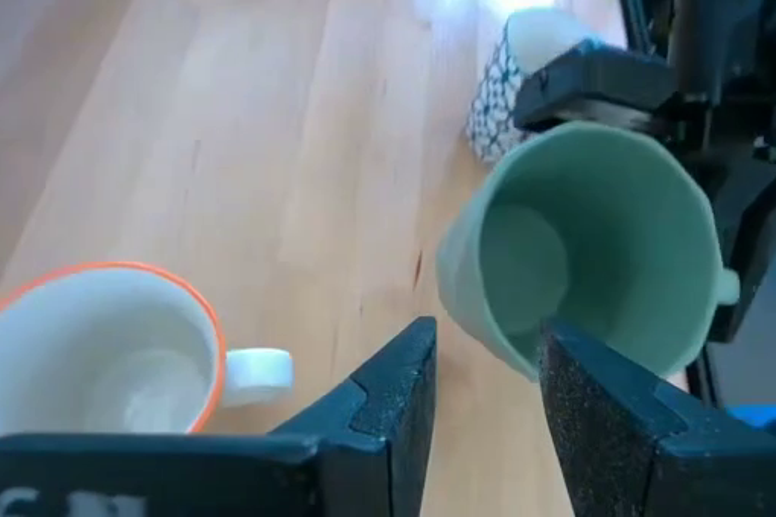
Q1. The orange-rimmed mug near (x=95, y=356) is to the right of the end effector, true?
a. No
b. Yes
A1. a

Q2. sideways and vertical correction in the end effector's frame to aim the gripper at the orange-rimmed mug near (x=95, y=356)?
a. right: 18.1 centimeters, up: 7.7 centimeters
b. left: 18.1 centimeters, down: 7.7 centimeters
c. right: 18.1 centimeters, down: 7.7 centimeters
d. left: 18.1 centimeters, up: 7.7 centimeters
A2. b

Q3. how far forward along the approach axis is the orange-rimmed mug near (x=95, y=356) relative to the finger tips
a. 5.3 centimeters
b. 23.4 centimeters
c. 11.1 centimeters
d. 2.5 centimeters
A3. c

